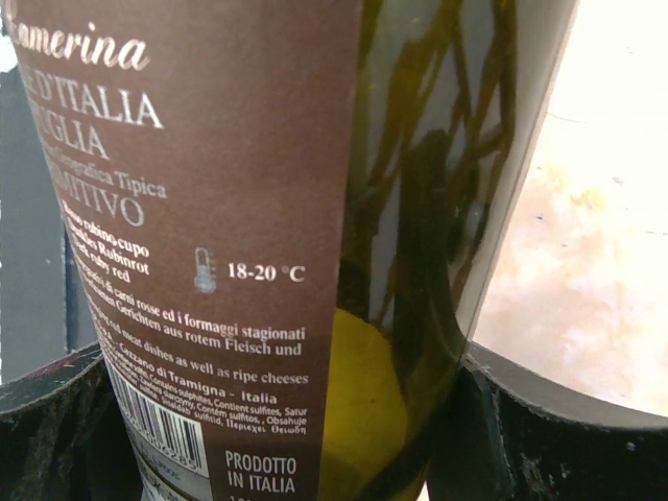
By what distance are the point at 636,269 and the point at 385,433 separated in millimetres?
192

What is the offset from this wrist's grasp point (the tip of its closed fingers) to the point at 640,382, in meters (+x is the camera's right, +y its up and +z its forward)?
(0.151, -0.037, 0.061)

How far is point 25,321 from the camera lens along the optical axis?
0.273m

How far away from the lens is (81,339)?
0.266 metres

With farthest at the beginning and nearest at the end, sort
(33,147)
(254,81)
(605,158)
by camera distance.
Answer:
(33,147) > (605,158) > (254,81)

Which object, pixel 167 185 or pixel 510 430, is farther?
pixel 510 430

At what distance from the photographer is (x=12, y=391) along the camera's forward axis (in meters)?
0.075

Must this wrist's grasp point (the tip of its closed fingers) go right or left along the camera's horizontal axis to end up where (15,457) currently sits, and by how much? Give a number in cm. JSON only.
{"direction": "left", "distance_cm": 2.9}

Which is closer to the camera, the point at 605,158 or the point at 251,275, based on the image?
the point at 251,275

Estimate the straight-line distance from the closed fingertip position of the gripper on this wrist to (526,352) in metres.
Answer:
0.130

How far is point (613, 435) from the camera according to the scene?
5.2 centimetres

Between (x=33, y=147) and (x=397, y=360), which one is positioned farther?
(x=33, y=147)

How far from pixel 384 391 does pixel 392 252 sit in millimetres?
23

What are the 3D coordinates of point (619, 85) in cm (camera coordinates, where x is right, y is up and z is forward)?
(13.2, 7.7, 21.7)

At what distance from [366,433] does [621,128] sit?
0.213 meters

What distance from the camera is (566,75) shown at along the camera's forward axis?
0.222 meters

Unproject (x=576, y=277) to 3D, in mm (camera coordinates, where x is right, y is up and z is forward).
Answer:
(112, -12, 216)

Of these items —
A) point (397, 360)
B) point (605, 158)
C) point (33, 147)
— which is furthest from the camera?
point (33, 147)

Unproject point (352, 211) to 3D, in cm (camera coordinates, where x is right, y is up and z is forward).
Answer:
(0.2, 0.4, 4.8)

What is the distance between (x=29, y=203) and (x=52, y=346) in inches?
3.67

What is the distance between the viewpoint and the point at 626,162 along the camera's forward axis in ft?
0.704

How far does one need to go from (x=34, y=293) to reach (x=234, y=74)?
29.9 cm

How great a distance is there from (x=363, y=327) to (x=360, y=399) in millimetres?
12

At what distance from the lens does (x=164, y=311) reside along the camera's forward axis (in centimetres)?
5.3

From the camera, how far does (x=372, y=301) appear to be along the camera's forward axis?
0.180ft

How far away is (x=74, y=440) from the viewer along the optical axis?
7.5cm

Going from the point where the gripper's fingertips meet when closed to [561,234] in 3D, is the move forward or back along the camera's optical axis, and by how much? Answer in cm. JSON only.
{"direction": "forward", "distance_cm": 7.1}
